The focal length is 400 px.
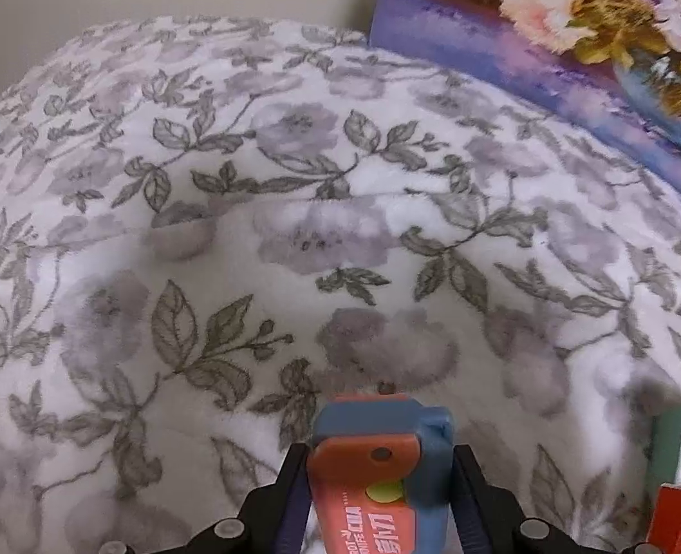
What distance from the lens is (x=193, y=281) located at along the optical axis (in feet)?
0.682

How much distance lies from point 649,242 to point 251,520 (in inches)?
12.92

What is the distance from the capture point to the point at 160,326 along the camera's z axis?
7.60 inches

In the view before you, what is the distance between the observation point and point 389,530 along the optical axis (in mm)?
97

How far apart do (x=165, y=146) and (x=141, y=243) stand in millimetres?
99

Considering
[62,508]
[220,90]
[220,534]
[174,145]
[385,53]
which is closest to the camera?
[220,534]

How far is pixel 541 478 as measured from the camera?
157mm

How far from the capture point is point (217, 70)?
0.329 meters

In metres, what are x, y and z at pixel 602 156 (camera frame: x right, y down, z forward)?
(0.234, -0.125, 0.296)

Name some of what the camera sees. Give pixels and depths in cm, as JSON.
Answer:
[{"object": "floral blanket", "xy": [121, 298], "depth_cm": 20.0}, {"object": "orange-blue knife", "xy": [379, 491], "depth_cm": 9.4}]

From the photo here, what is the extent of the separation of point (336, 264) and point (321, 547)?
0.143 metres

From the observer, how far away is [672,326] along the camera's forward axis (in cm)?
20.7

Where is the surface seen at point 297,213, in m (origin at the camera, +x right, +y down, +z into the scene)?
(-0.024, -0.036, 0.220)

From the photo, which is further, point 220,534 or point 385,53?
point 385,53

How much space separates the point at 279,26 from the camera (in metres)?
0.385

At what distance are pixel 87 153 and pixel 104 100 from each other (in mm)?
89

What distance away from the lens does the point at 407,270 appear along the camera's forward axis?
8.50 inches

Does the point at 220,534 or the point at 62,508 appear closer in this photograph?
the point at 220,534
